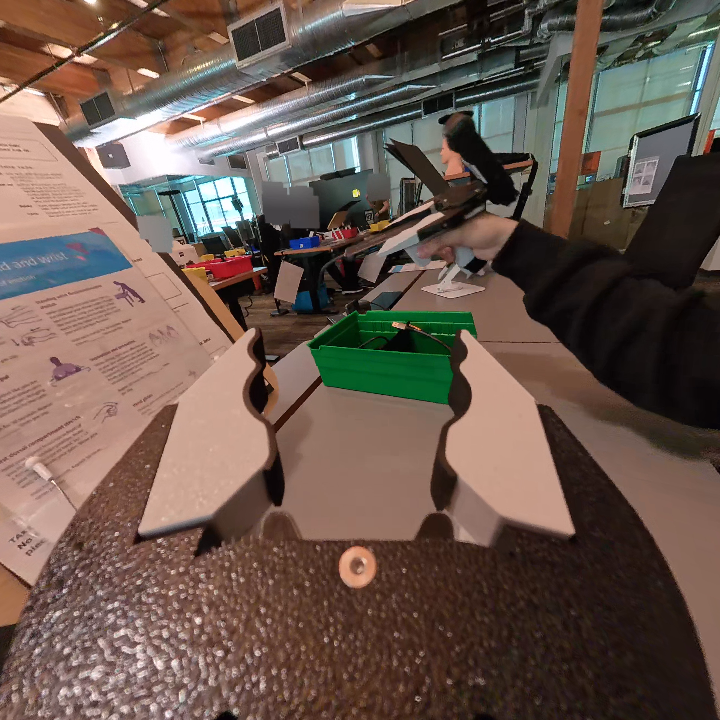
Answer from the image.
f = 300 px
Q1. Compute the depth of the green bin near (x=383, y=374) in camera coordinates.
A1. 557 millimetres

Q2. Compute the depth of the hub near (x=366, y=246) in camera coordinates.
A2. 435 millimetres

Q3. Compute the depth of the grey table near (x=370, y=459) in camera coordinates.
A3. 440 millimetres

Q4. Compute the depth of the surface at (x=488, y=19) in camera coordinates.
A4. 3831 millimetres

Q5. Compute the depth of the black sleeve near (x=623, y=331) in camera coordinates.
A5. 327 millimetres

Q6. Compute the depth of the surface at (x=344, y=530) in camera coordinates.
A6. 347 millimetres

